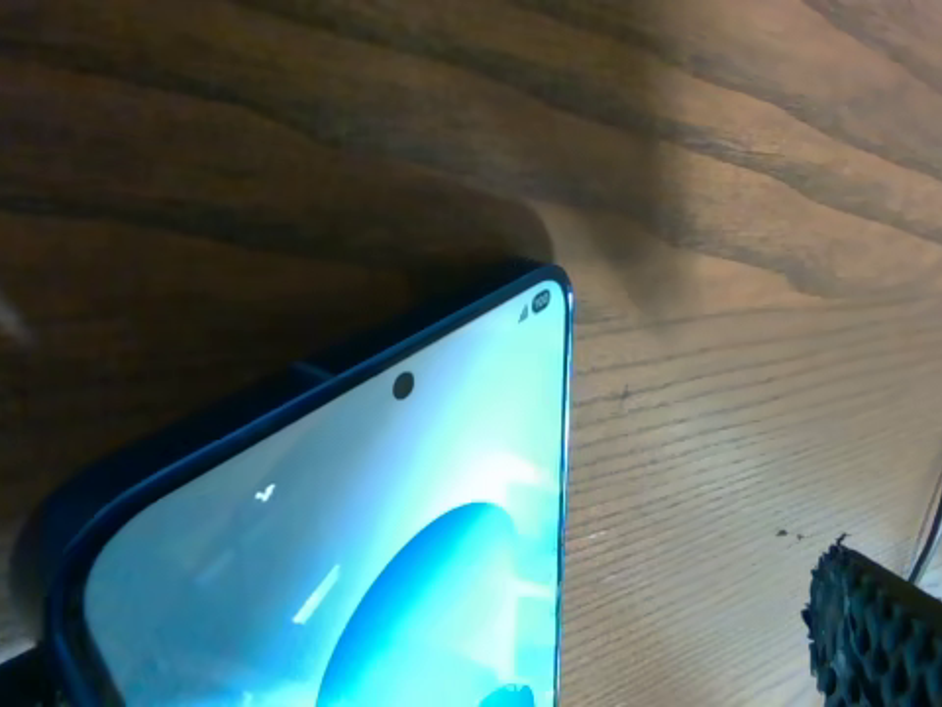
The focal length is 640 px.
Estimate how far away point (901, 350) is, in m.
0.195
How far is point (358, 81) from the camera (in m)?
0.077
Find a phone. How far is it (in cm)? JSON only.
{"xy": [301, 556], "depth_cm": 8.1}
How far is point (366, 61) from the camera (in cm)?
7.6
